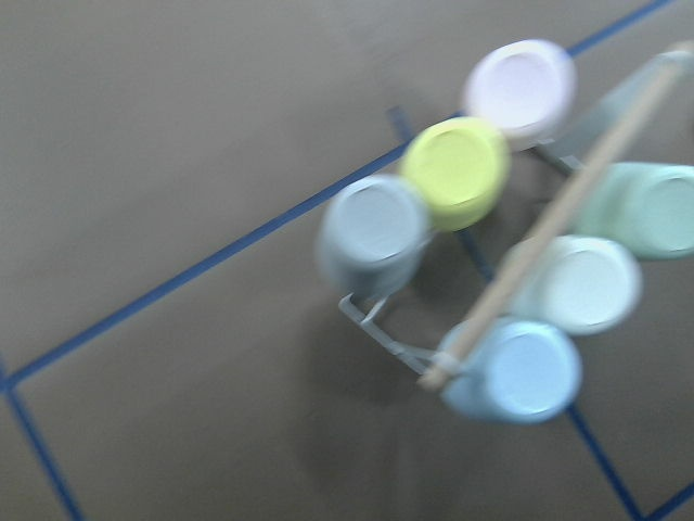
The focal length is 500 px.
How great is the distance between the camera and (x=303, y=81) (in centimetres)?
44.2

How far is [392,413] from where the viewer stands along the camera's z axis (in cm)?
42.0

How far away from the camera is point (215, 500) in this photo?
410 millimetres

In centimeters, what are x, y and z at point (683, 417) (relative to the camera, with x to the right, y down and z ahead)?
(28.8, 13.2, 42.9)

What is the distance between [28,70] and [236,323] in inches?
11.20

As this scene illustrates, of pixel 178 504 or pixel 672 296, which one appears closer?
pixel 178 504

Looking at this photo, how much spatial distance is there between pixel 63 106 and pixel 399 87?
291 millimetres

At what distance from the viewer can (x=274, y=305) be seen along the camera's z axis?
1.394ft

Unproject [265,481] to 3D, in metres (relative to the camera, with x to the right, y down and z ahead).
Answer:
(-0.068, 0.178, 0.413)

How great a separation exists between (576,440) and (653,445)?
6.3 centimetres

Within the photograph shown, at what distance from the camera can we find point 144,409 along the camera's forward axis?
1.358 ft

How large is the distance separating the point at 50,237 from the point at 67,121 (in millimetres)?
101

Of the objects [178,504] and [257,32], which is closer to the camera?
[178,504]

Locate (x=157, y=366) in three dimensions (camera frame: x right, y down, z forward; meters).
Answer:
(-0.157, 0.085, 0.418)

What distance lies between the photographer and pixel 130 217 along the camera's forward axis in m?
0.428

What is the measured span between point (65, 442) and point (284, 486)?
7.15 inches

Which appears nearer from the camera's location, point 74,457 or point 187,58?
point 74,457

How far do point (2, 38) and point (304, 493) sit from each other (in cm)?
46.5

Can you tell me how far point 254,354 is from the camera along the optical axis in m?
0.421

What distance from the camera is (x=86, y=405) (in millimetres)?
412

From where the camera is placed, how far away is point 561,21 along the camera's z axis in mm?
461
